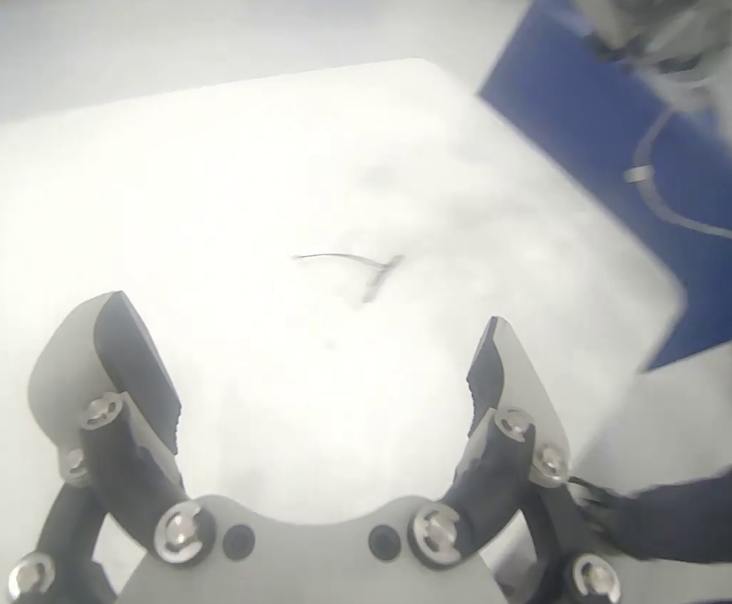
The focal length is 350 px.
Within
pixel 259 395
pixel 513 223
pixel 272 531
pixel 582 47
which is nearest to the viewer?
pixel 272 531

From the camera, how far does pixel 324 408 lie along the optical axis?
0.273 m

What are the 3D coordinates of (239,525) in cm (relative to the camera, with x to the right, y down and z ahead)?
(-2.2, 4.0, 5.7)

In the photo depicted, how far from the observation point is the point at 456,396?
1.047 ft

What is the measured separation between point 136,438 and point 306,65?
2.220 m

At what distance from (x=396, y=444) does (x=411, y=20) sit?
3.134 m

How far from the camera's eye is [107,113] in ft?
1.143

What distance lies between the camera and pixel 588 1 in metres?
0.226

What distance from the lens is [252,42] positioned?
180.2 cm

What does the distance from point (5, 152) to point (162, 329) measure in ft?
0.872

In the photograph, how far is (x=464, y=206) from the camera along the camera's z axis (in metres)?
0.467

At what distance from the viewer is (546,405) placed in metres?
0.098

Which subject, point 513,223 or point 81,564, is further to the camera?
point 513,223

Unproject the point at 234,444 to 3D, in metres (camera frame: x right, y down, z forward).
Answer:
(-0.095, 0.104, 0.238)

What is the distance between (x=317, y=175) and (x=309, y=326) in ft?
0.662

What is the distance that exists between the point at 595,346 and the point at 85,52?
2.239 metres

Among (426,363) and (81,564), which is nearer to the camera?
(81,564)

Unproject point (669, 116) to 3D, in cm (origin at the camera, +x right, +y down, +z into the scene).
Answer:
(44.8, -27.3, 52.9)

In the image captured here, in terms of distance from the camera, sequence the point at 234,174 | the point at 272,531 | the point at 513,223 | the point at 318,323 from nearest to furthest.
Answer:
the point at 272,531, the point at 318,323, the point at 234,174, the point at 513,223

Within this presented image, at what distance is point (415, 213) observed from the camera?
1.407 feet

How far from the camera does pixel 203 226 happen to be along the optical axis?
32.2cm

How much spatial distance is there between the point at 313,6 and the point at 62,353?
2.954m

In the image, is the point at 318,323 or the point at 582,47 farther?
the point at 582,47
